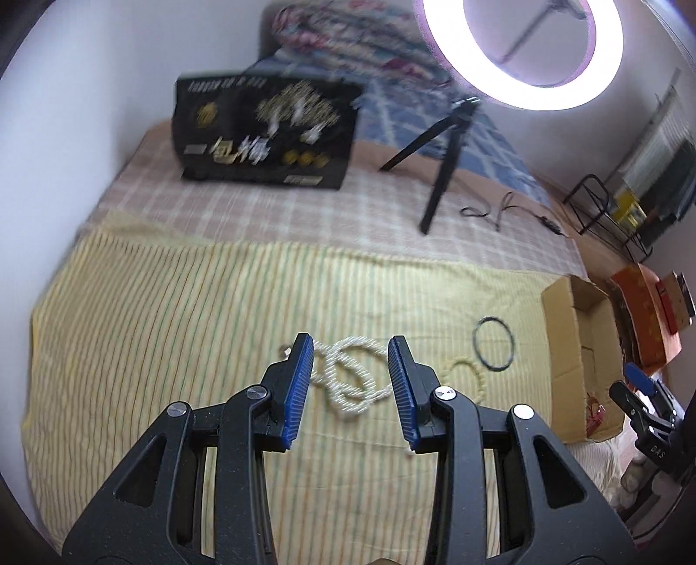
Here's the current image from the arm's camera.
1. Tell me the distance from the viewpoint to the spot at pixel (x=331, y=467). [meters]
It's 0.185 m away.
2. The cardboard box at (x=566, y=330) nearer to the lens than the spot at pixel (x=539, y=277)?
Yep
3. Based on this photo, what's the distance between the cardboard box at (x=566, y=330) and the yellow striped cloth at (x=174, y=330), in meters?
Approximately 0.475 m.
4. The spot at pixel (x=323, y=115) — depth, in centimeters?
Approximately 28.1 cm.
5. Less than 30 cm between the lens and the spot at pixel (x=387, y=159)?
Nope
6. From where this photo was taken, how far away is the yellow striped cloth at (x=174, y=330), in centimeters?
20.7 cm.
